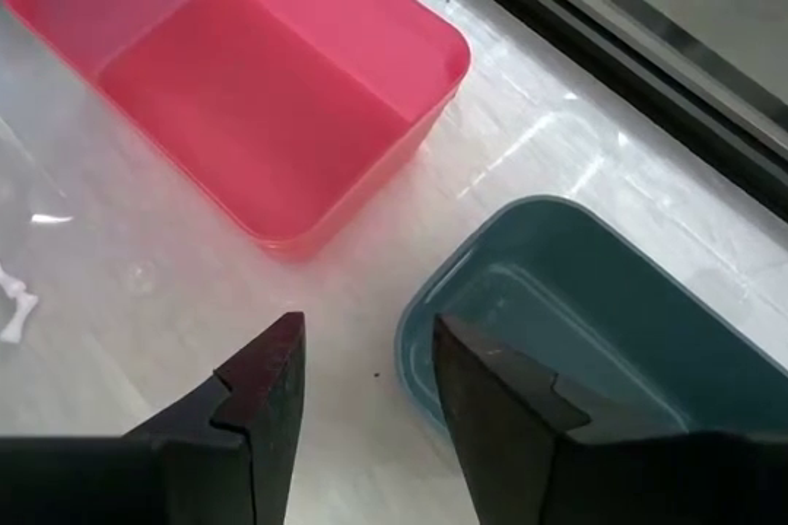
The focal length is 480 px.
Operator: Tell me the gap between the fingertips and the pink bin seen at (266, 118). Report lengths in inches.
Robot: 7.4 in
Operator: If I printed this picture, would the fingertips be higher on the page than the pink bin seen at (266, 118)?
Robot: no
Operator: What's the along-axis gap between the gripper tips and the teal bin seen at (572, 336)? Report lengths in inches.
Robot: 4.2 in
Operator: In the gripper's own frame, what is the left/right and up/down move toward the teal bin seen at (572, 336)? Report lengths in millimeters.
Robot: 104 mm right, then 60 mm down
